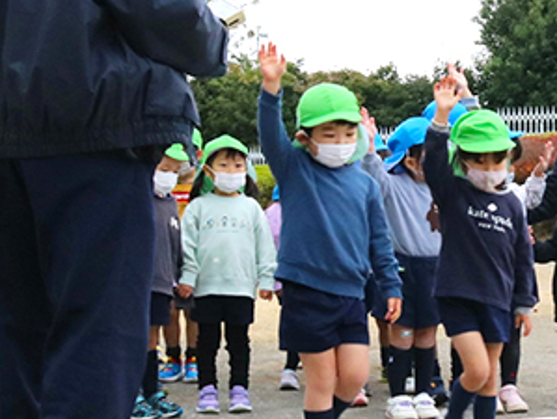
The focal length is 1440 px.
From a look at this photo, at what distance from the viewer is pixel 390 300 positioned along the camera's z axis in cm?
627

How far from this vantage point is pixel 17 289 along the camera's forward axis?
413 cm

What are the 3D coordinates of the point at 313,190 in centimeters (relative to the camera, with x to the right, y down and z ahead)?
(15, -8, 605)

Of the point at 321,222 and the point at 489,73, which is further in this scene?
the point at 489,73

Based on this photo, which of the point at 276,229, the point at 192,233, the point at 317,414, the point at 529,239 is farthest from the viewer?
the point at 276,229

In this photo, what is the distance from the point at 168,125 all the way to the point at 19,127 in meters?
0.40

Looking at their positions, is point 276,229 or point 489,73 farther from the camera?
point 489,73

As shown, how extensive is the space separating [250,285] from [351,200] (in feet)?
7.49

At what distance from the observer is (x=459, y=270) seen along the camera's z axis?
6197 millimetres

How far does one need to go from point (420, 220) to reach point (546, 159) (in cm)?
96

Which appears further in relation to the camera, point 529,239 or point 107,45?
point 529,239

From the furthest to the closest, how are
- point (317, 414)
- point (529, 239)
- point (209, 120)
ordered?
point (209, 120) > point (529, 239) > point (317, 414)

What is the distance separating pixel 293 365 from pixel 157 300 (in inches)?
63.4

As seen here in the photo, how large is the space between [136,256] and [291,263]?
198 cm

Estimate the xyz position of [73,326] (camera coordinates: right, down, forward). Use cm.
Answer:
(-55, 32, 398)

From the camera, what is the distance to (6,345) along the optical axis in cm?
415

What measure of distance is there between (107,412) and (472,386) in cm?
240

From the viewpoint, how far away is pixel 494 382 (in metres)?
6.05

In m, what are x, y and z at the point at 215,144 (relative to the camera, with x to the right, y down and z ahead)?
(-0.37, -0.38, 8.53)

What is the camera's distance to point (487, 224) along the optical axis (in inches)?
248

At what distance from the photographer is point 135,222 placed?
4.00 m

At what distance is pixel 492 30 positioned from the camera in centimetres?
4728

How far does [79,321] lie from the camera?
13.0ft
